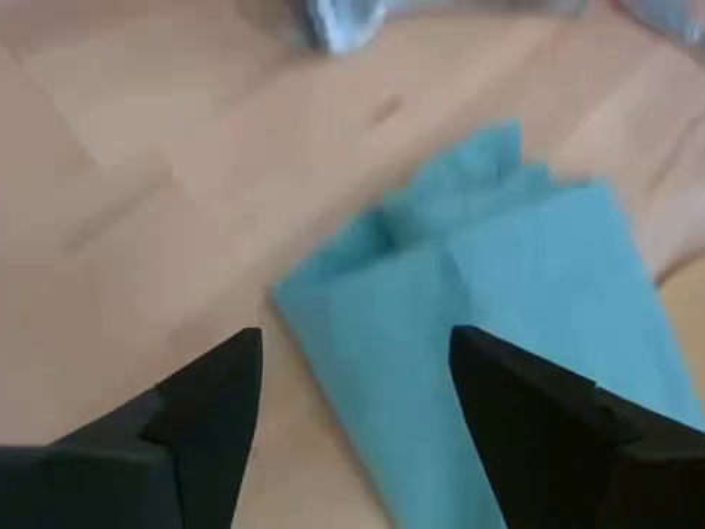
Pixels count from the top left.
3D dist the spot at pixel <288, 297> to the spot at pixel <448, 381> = 6.0 cm
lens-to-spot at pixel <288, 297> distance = 13.8 cm
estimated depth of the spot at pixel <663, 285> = 24.2 cm
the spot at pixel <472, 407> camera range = 9.9 cm
